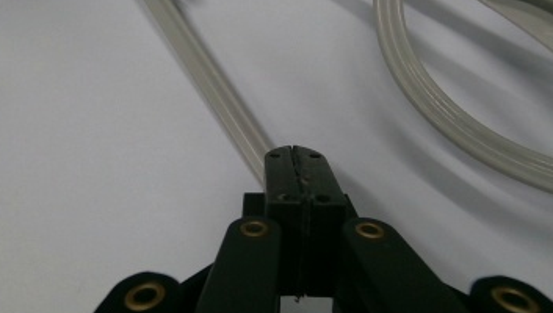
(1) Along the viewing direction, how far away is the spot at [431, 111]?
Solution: I'd estimate 125 mm.
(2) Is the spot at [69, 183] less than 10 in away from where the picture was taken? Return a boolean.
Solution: true
